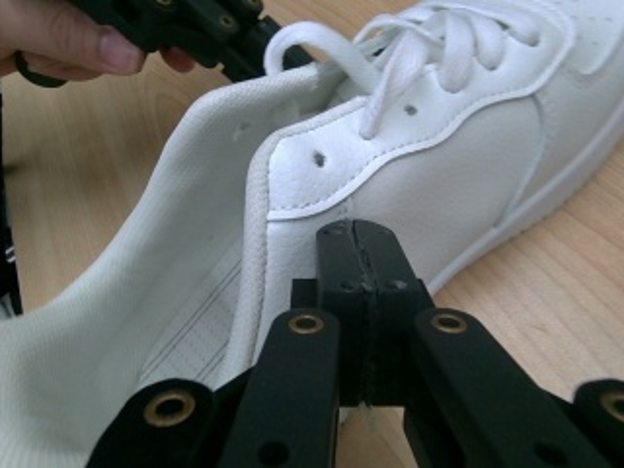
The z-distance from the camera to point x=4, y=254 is 273 mm.
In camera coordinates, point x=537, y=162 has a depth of 147 mm.
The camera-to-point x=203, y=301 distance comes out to 179 mm.
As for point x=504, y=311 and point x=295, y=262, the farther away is point x=504, y=311.
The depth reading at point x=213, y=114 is 114 mm.
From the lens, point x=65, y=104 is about 318 mm away.
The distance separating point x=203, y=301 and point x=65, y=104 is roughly 233 mm.
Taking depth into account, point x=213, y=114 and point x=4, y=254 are 238 mm apart.
